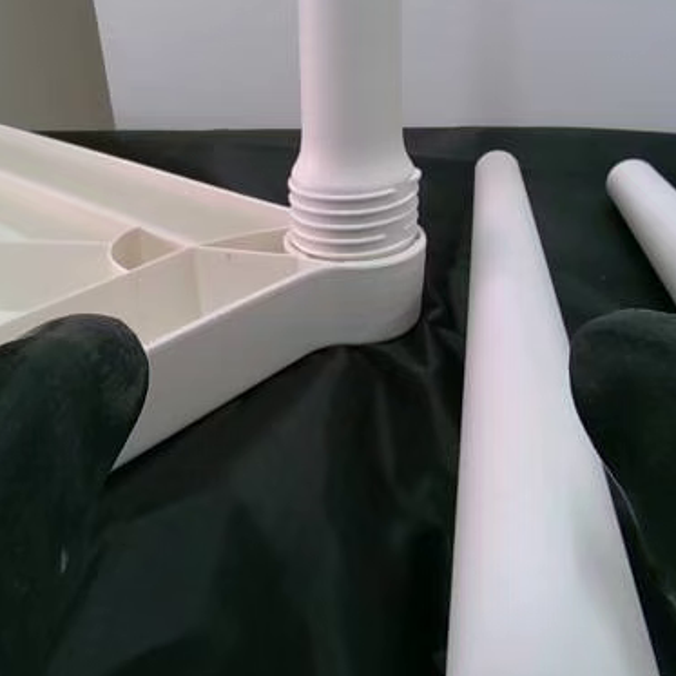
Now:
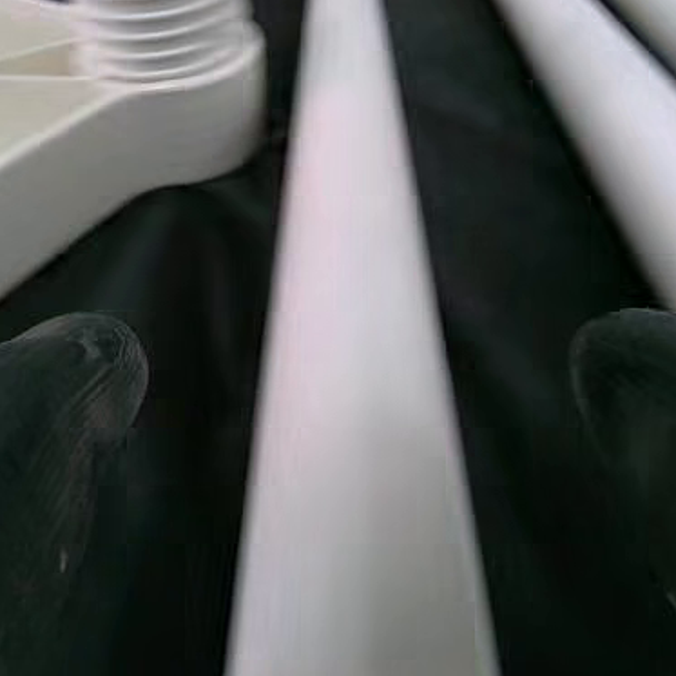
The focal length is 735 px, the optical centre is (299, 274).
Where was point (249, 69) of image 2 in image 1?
[420, 257]
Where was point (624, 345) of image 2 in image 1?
on the gripper
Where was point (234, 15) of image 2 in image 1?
[410, 217]
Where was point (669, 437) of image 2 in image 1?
on the gripper
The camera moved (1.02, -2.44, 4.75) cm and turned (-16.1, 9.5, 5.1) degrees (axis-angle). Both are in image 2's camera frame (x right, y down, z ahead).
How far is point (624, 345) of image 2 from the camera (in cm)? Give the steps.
In image 1: it moves with the camera, so can't triangulate
Depth by eye ≈ 9.0 cm
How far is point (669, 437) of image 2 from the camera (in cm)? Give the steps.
In image 1: it moves with the camera, so can't triangulate
Depth by eye ≈ 7.8 cm
